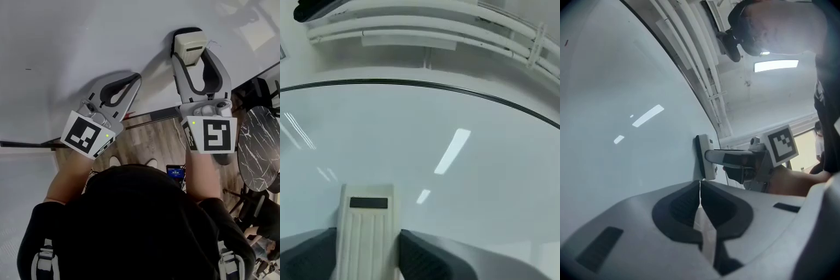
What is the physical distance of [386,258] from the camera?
0.233 feet

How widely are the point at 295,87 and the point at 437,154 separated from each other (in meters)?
0.42

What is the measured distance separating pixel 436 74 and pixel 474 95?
0.94m

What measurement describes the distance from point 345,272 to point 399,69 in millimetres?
1268

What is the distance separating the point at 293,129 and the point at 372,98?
165 millimetres

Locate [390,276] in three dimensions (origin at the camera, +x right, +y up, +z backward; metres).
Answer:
(-0.011, -0.097, -0.065)

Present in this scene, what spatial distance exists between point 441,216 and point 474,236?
44mm

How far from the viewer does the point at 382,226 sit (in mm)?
82

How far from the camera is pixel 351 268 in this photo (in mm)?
58

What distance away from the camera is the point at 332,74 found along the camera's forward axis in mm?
1004

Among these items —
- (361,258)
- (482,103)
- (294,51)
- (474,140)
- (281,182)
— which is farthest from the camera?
(294,51)

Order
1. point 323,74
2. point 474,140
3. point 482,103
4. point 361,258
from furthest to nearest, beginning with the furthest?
point 323,74 > point 482,103 > point 474,140 > point 361,258

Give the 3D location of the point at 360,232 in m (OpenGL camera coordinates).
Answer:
(-0.039, -0.068, -0.074)

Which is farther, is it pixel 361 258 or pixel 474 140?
pixel 474 140

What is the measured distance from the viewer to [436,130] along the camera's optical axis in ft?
0.69

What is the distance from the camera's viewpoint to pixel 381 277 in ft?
0.20

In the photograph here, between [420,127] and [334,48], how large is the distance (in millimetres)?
1781

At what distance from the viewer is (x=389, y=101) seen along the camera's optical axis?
24.2 centimetres

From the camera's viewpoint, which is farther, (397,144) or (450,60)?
(450,60)

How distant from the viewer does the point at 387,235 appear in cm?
8.0

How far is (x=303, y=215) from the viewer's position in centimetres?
9.3

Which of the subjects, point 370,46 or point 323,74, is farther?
point 370,46

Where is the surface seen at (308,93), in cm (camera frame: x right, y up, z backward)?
(-26.0, 13.3, -24.8)
